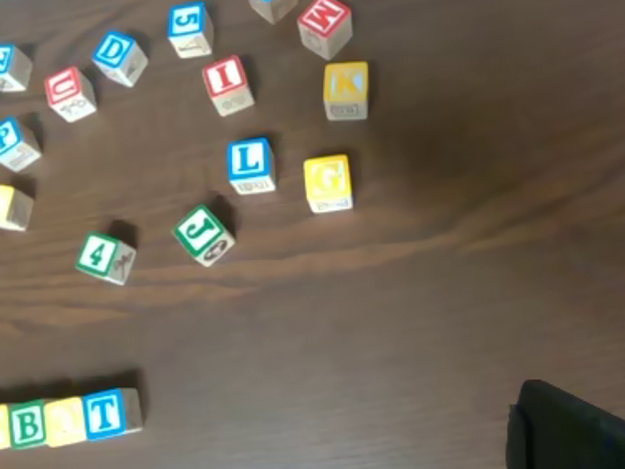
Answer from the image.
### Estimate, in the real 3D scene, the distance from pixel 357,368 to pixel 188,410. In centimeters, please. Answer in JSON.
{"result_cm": 12.3}

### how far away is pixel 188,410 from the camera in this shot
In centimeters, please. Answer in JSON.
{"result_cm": 37.3}

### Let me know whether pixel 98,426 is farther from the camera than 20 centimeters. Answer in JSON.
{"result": true}

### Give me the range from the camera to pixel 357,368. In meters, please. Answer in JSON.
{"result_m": 0.369}

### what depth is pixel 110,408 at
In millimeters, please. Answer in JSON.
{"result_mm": 349}

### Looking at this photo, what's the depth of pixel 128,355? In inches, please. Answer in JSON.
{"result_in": 15.3}

